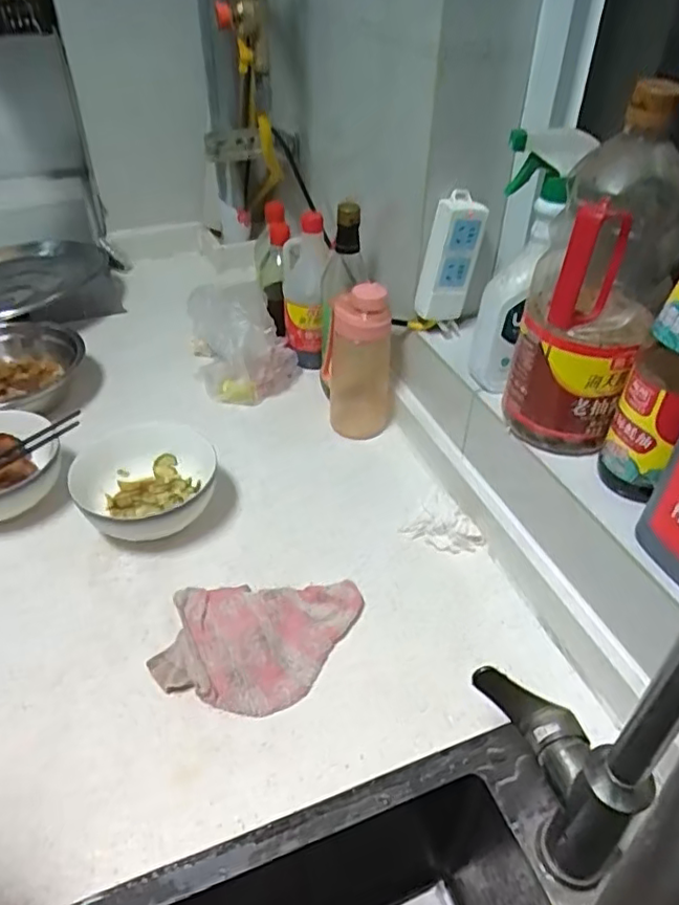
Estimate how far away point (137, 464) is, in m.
0.65
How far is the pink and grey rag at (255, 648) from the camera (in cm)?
57.2
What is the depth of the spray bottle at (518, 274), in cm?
60.0
